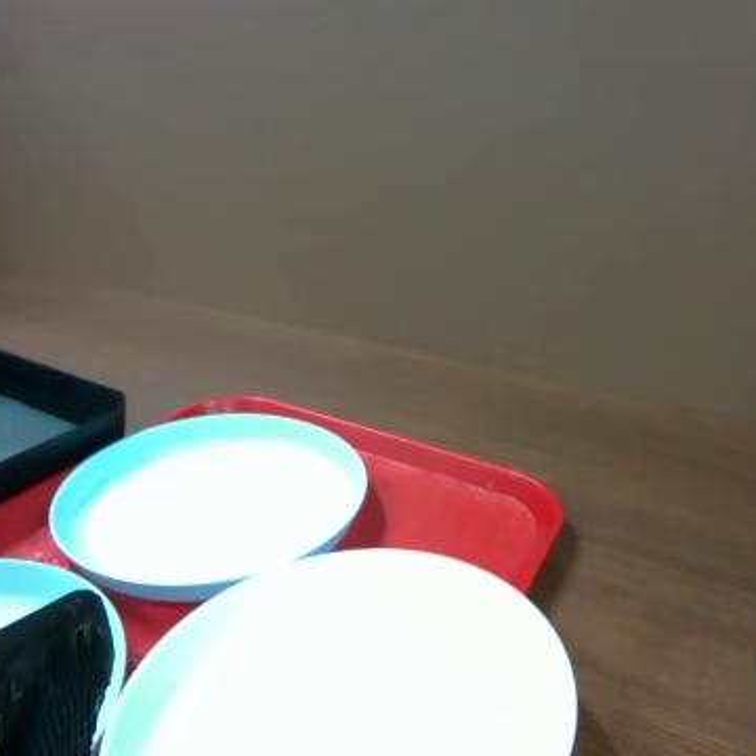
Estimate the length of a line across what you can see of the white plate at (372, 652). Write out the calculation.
Real size ≈ 18.0 cm
Opposite edges: (152, 652), (563, 652)
Apparent size = 563 - 152 = 411 px
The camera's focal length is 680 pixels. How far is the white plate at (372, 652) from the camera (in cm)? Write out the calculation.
Depth = focal length × real size / apparent size = 680 × 18.0 / 411 = 29.8 cm
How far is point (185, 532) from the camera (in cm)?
40.2
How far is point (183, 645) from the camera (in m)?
0.305
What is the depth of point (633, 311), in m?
0.589
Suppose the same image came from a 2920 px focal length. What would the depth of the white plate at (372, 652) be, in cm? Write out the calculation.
Depth = focal length × real size / apparent size = 2920 × 18.0 / 411 = 127.9 cm
